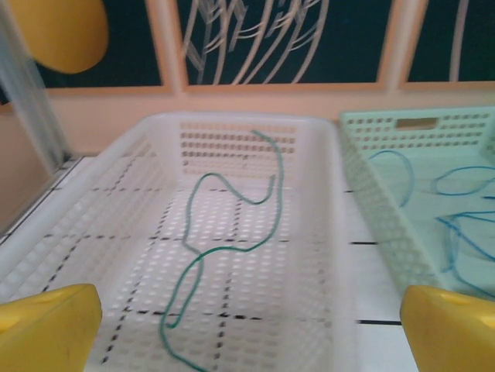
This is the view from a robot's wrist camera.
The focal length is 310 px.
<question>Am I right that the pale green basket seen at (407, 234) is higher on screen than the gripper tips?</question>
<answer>Yes.</answer>
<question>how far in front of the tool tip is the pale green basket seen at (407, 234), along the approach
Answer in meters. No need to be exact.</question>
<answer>Roughly 0.15 m.</answer>
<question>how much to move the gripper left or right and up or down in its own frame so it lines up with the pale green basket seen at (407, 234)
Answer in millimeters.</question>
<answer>It's 137 mm right and 80 mm down.</answer>
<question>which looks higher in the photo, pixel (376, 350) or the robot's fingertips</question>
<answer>In the photo, the robot's fingertips appear higher than pixel (376, 350).</answer>
